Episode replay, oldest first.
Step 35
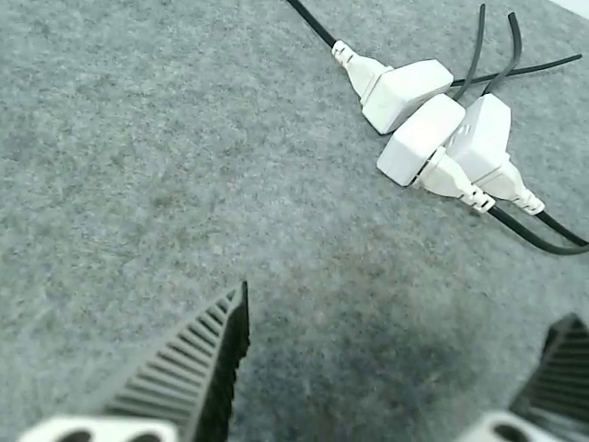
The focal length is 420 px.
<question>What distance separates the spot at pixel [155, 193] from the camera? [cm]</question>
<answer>15.3 centimetres</answer>
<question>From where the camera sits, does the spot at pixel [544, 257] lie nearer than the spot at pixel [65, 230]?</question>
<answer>no</answer>
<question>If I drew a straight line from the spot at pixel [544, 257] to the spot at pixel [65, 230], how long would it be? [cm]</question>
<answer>19.6 centimetres</answer>
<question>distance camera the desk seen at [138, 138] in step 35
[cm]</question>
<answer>15.8 centimetres</answer>
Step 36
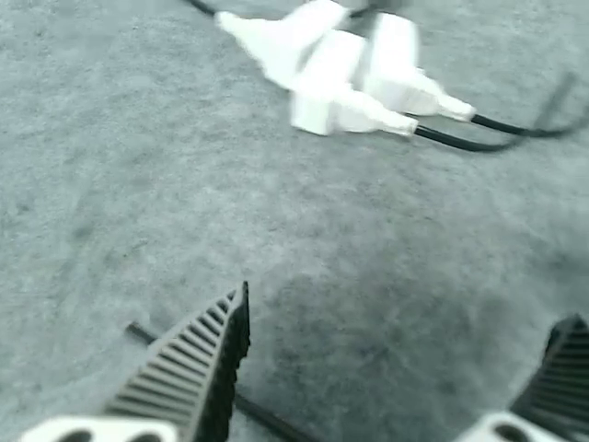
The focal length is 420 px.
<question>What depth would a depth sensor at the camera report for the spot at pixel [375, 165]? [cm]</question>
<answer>16.2 centimetres</answer>
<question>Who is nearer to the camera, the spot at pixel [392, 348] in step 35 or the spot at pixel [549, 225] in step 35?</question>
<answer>the spot at pixel [392, 348] in step 35</answer>
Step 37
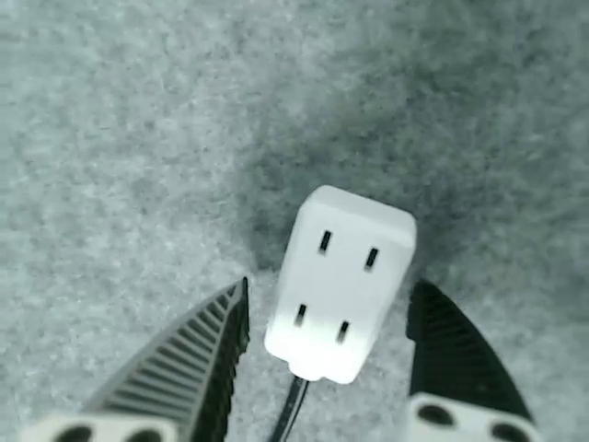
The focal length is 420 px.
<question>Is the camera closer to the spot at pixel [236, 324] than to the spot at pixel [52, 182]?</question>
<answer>yes</answer>
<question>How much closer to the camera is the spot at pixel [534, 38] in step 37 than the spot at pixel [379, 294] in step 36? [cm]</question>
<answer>3.4 centimetres</answer>
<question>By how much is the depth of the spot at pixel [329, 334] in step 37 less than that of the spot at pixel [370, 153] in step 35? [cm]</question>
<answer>5.7 centimetres</answer>
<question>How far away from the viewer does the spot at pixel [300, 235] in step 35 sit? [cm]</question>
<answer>16.3 centimetres</answer>
